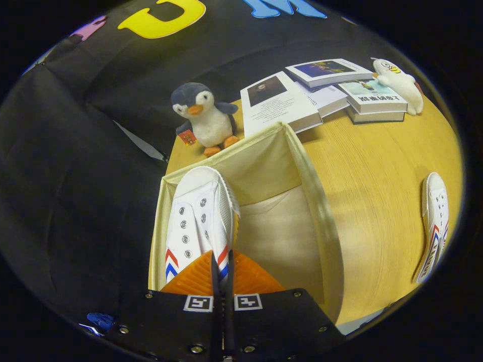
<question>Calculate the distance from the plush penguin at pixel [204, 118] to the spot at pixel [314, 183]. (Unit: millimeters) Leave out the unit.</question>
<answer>330</answer>
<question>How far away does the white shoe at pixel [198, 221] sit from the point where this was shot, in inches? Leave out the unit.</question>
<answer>5.7</answer>
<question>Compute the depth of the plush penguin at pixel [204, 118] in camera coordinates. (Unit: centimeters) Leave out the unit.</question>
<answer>36.8</answer>
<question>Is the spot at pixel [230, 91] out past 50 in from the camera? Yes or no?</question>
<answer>no</answer>
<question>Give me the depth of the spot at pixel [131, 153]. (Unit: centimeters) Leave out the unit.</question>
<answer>76.5</answer>
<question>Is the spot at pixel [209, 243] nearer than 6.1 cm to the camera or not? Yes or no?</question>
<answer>no</answer>
